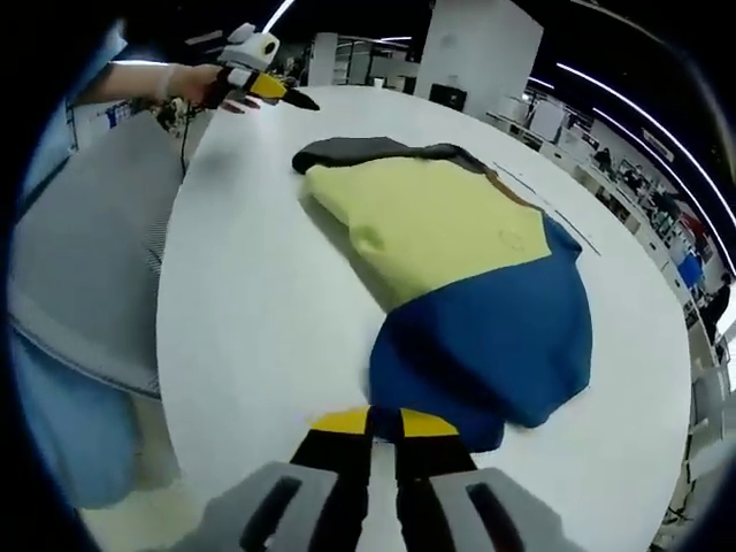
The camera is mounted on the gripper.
> Is the table near (253,299) nearer to the camera than the surface at (500,206), or the other way round?
1: the table near (253,299) 2: the surface at (500,206)
1
> Depth to the surface at (300,223), please.
1: 345 millimeters 2: 195 millimeters
2
> Estimate depth: the surface at (477,458).
1: 212 millimeters 2: 104 millimeters 3: 432 millimeters 4: 882 millimeters
2
